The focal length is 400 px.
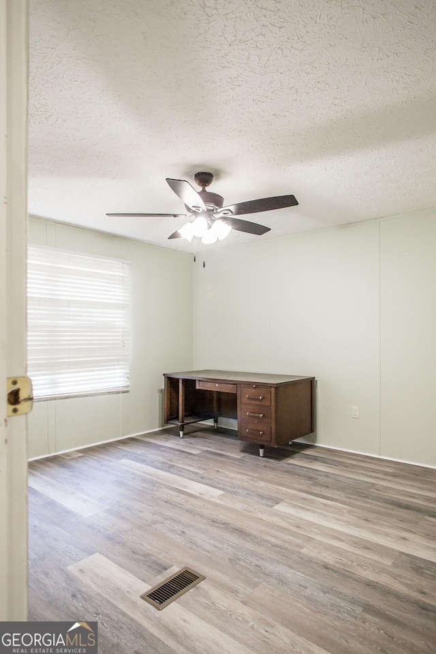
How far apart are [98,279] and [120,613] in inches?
129

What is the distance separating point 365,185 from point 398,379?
180cm

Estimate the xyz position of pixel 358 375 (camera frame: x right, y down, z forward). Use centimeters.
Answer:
(140, 48, 398)

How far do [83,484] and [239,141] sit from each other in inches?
108

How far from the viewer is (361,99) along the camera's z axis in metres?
1.96

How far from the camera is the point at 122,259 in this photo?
4.58m

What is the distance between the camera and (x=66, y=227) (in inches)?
161

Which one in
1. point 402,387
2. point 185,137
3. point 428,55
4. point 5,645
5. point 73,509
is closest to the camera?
point 5,645

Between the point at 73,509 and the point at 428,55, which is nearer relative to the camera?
the point at 428,55

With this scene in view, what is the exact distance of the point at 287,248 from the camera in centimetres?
450

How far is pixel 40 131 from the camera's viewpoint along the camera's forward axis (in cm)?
224

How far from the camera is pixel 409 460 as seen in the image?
144 inches

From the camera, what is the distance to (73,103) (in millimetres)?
1974

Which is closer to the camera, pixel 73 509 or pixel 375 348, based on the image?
pixel 73 509

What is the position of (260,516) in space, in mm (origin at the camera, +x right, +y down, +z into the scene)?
(278, 1236, 2623)

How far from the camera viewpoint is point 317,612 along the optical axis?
1.72 meters

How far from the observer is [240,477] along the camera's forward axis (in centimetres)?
332

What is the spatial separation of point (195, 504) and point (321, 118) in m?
2.54

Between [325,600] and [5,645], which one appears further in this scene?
[325,600]

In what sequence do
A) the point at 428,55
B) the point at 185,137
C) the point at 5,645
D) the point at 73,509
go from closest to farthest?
the point at 5,645
the point at 428,55
the point at 185,137
the point at 73,509

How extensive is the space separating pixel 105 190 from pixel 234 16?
194 centimetres

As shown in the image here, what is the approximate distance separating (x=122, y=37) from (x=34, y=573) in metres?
2.45

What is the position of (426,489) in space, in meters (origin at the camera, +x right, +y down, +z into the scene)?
(1.58, 1.24, 3.05)
